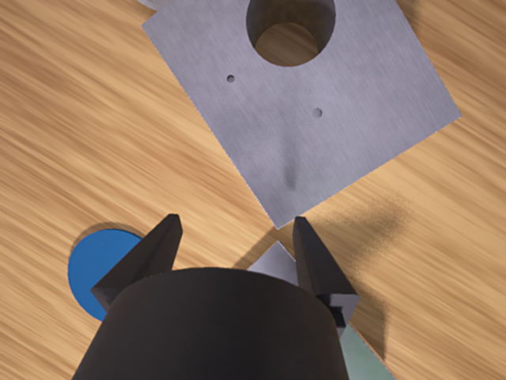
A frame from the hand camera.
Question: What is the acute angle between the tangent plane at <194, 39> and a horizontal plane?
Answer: 0°

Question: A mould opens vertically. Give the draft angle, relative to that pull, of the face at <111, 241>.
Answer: 90°

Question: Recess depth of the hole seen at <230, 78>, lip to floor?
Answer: 0.4 centimeters

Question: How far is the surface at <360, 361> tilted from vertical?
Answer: 65°

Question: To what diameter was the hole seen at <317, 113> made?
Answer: 0.6 centimeters

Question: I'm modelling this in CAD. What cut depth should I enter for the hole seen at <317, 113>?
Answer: 0.3 centimeters

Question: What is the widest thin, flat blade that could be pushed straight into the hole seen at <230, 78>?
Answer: 0.5 centimeters

